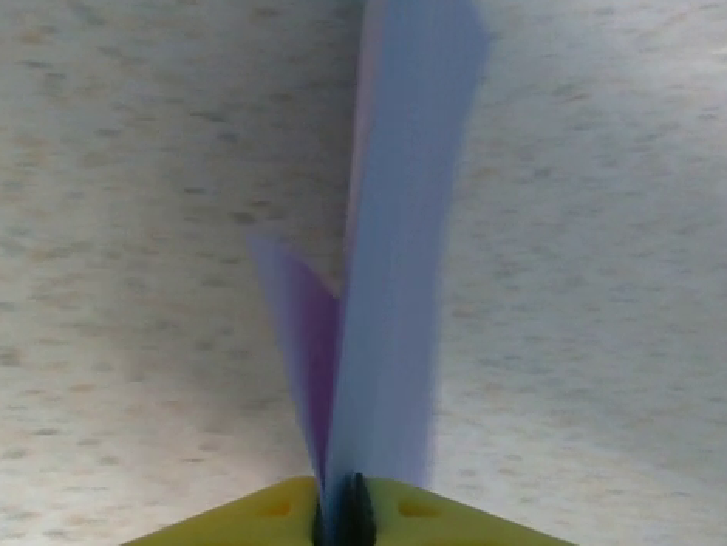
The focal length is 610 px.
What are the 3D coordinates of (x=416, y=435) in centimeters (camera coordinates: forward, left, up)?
(19.3, -1.7, -5.2)

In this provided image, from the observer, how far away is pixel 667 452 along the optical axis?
0.263 metres

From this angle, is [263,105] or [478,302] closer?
[263,105]

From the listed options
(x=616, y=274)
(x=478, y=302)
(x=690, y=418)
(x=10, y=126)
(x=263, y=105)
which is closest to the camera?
(x=10, y=126)

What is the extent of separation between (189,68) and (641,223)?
183 mm

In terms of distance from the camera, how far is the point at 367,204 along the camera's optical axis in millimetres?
179

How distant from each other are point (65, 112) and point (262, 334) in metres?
0.073

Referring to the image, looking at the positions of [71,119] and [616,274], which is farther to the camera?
[616,274]

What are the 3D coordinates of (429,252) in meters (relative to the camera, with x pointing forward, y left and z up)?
(0.192, -0.020, 0.006)

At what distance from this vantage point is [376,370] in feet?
0.602

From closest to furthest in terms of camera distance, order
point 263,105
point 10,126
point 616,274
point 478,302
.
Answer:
point 10,126 → point 263,105 → point 478,302 → point 616,274

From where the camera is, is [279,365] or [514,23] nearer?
[279,365]

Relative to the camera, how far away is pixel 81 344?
140mm

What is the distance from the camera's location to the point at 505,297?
8.24 inches

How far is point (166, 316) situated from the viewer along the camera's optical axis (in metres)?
0.150

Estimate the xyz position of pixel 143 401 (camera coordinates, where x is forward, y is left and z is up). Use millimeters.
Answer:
(148, 55, -32)

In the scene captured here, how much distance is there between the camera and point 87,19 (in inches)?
5.41

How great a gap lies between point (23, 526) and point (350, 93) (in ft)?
0.457

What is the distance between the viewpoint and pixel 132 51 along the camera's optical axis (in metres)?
0.143

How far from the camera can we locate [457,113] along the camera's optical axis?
19.5 centimetres

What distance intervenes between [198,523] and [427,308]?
128 millimetres

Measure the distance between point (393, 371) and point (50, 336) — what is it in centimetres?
9.7

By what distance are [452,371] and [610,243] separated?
87mm
